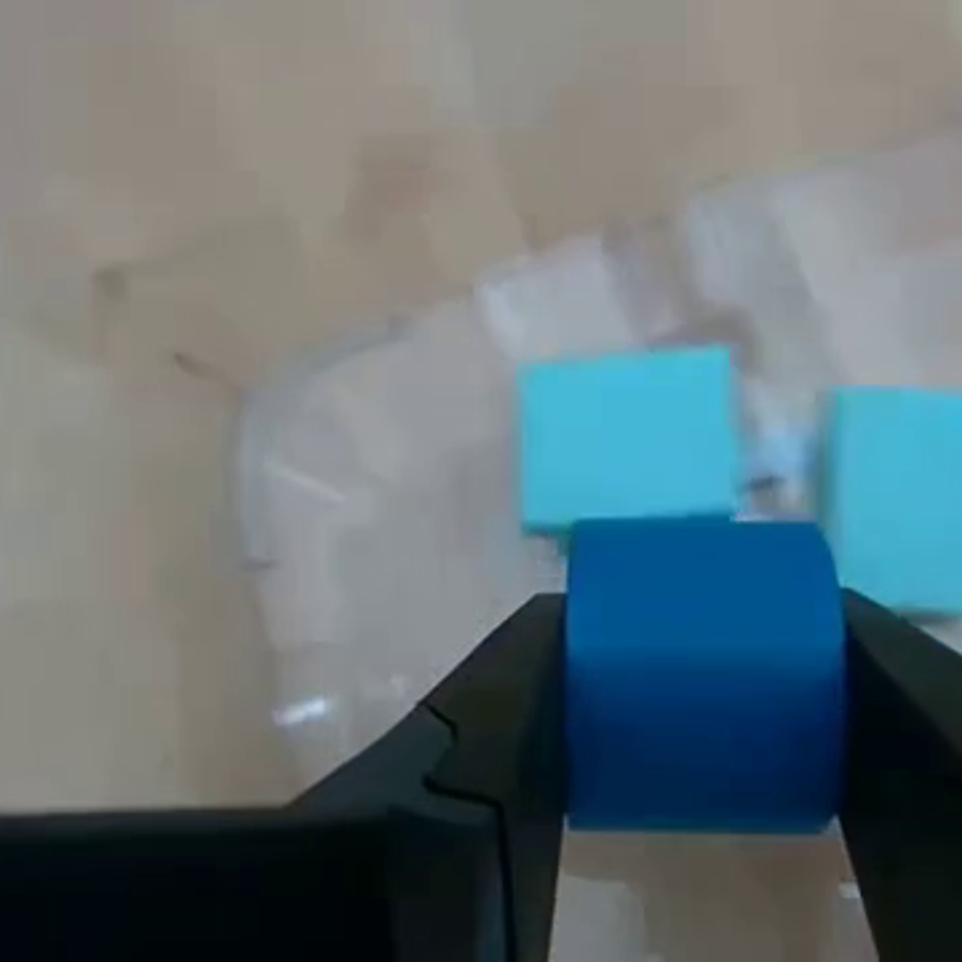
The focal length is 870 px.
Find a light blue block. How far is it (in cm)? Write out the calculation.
Position in the image: (629, 415)
Endpoints: (519, 448), (737, 430)
Size in the image = √((737 − 519)² + (448 − 430)²) = 219 px
True size ≈ 3.6 cm
Distance = focal length × true size / size in the image = 870 × 3.6 / 219 = 14.3 cm
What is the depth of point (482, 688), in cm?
7.9
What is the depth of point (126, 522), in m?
0.17
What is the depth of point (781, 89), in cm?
17.7
